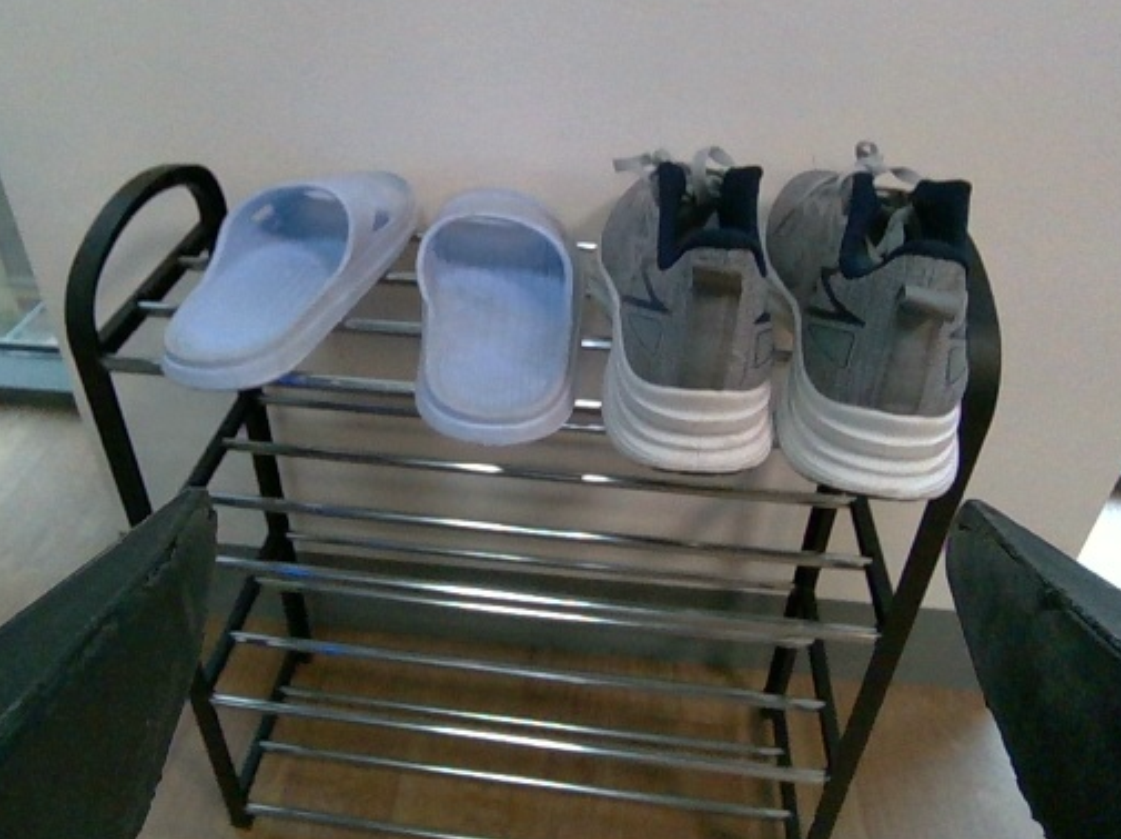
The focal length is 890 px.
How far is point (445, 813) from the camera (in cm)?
79.8
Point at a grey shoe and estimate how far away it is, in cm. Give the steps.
Pixel: (869, 247)
Edges: (794, 319), (963, 321)
Span in pixels = √((963 - 794)² + (321 - 319)²) = 169 px
Actual span ≈ 7.3 cm
Depth = focal length × actual span / span in pixels = 890 × 7.3 / 169 = 38.4 cm
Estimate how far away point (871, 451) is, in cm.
38.7
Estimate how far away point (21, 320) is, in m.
1.28
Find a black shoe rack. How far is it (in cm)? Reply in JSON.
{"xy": [760, 766], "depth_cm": 71.7}
